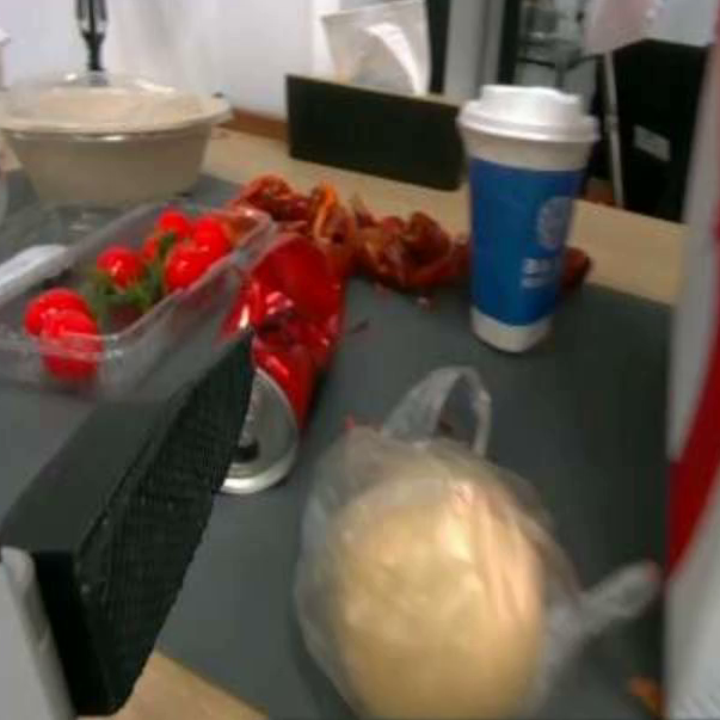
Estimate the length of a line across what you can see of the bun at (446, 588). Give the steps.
Physical span ≈ 6.9 cm
Edge pixels: (333, 588), (543, 588)
Apparent span = 543 − 333 = 210 px
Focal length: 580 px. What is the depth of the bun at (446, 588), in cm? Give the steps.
Distance from the camera = focal length × physical span ÷ apparent span = 580 × 6.9 ÷ 210 = 19.1 cm
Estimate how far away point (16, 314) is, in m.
0.332
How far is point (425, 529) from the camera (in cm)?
18.4
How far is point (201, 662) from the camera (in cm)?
20.4
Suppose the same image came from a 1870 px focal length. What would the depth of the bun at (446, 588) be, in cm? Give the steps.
Distance from the camera = focal length × physical span ÷ apparent span = 1870 × 6.9 ÷ 210 = 61.4 cm
